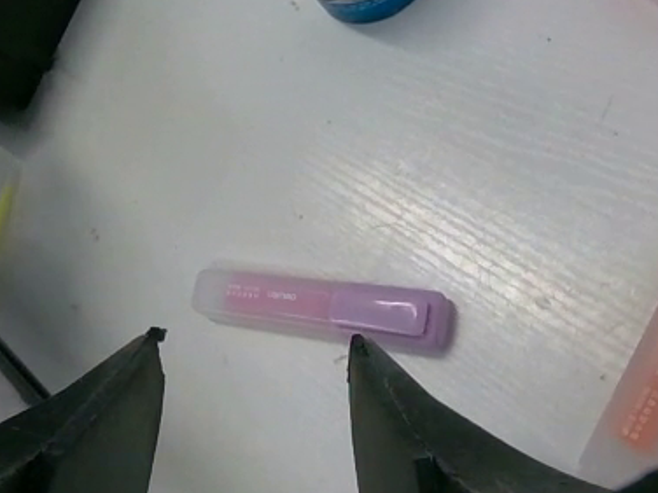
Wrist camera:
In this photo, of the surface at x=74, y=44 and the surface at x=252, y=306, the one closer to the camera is the surface at x=252, y=306.
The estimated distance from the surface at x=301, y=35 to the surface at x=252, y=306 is 14 cm.
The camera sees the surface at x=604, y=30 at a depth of 27 cm.
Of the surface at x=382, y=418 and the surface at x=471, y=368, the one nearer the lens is the surface at x=382, y=418.
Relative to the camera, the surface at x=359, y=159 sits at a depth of 31 cm.
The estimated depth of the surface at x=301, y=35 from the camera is 34 cm.
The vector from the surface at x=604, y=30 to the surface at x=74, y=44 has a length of 30 cm.
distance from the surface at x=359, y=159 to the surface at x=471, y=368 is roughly 10 cm
